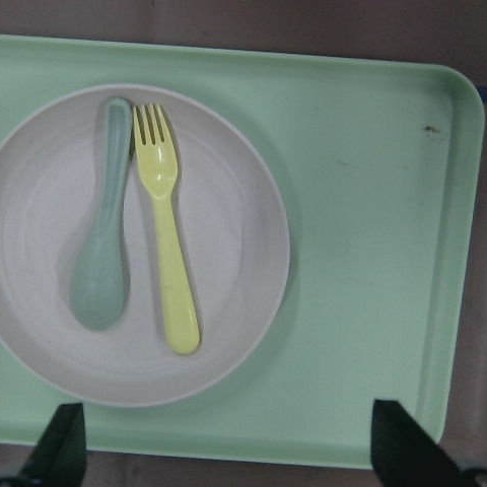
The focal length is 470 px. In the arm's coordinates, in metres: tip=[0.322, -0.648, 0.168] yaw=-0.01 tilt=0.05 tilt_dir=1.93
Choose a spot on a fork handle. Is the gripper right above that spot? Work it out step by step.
Fork handle: pixel (179, 309)
Spot straight below the gripper: (213, 317)
Gap right in the picture ≈ -0.023 m
Gap up in the picture ≈ 0.008 m
Picture right, in the arm's axes = (cos(yaw), sin(yaw)) = (cos(-0.01), sin(-0.01)) = (1.000, -0.010)
Picture up, in the arm's axes = (-sin(yaw), cos(yaw)) = (0.010, 1.000)
Move = gap right * picture right + gap up * picture up = -0.023 * (1.000, -0.010) + 0.008 * (0.010, 1.000) = (-0.023, 0.008) m
Goal = tip + move = (0.322, -0.648) + (-0.023, 0.008) = (0.299, -0.640) m
Distance to move = sqrt((-0.023)^2 + 0.008^2) = 0.024 m
Lined up (within 0.02 m)? 0.024 >= 0.02, so no
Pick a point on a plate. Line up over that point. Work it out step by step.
Plate: pixel (31, 210)
Spot straight below the gripper: (213, 317)
Gap right in the picture ≈ -0.120 m
Gap up in the picture ≈ 0.076 m
Picture right, in the arm's axes = (cos(yaw), sin(yaw)) = (cos(-0.01), sin(-0.01)) = (1.000, -0.010)
Picture up, in the arm's axes = (-sin(yaw), cos(yaw)) = (0.010, 1.000)
Move = gap right * picture right + gap up * picture up = -0.120 * (1.000, -0.010) + 0.076 * (0.010, 1.000) = (-0.119, 0.077) m
Goal = tip + move = (0.322, -0.648) + (-0.119, 0.077) = (0.203, -0.571) m
Distance to move = sqrt((-0.119)^2 + 0.077^2) = 0.142 m
Lined up to begin with (within 0.02 m)? 0.142 >= 0.02, so no
